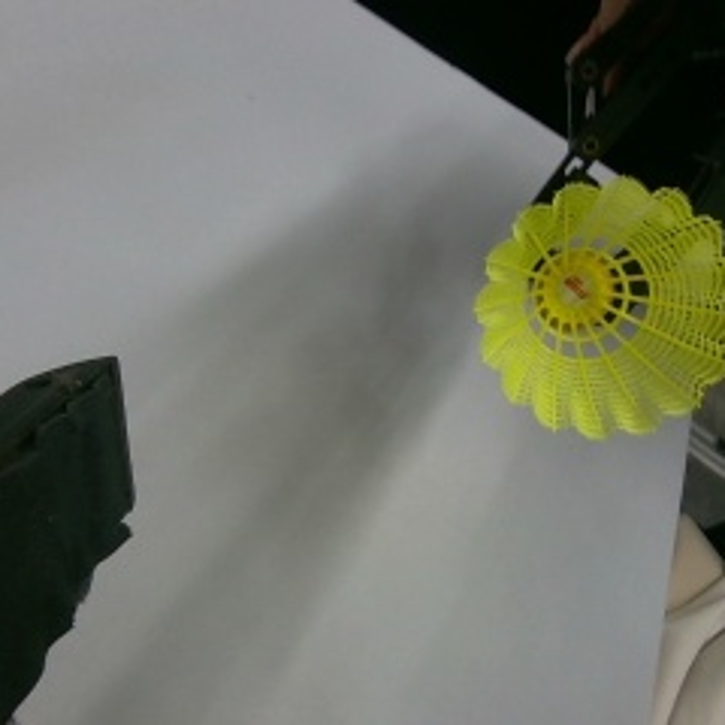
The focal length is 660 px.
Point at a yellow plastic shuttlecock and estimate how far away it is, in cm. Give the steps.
Location: (611, 318)
Edge pixels: (591, 184), (632, 432)
Apparent span = sqrt((632 - 591)^2 + (432 - 184)^2) = 251 px
Physical span: about 6.3 cm
Distance = focal length * physical span / apparent span = 660 * 6.3 / 251 = 16.6 cm
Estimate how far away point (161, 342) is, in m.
0.258
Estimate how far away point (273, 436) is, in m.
0.253
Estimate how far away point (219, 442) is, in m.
0.242
